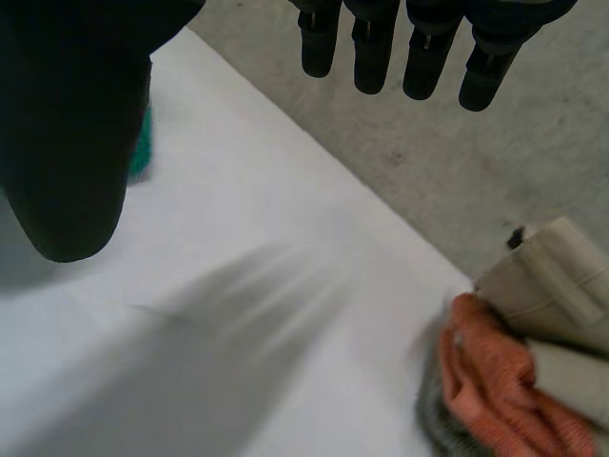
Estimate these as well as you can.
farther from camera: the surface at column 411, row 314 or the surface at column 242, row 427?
The surface at column 411, row 314 lies farther out.

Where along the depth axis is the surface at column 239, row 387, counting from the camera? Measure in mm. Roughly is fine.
Looks like 224 mm.

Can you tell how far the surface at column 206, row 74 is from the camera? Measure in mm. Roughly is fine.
Its depth is about 607 mm.

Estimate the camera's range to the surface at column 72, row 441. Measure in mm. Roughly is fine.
Roughly 161 mm from the viewpoint.

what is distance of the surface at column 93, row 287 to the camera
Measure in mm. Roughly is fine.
Its depth is about 218 mm.

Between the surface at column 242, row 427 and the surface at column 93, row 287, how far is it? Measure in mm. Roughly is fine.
Close to 117 mm.

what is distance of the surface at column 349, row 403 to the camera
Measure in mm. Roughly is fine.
264 mm.

